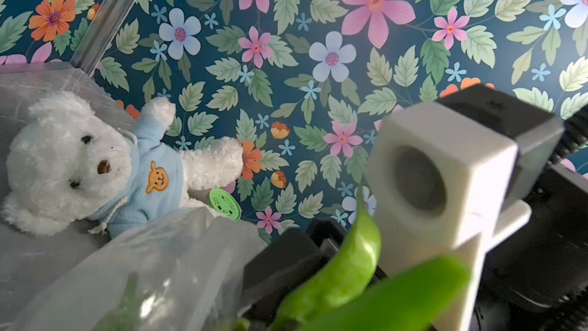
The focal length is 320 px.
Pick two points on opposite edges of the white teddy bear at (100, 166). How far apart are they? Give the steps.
True size ≈ 29.2 cm
Endpoints: (7, 161), (240, 175)
Apparent size = √((240 − 7)² + (175 − 161)²) = 233 px
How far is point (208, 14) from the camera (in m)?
0.613
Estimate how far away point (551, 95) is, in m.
0.581
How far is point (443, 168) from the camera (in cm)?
8.2
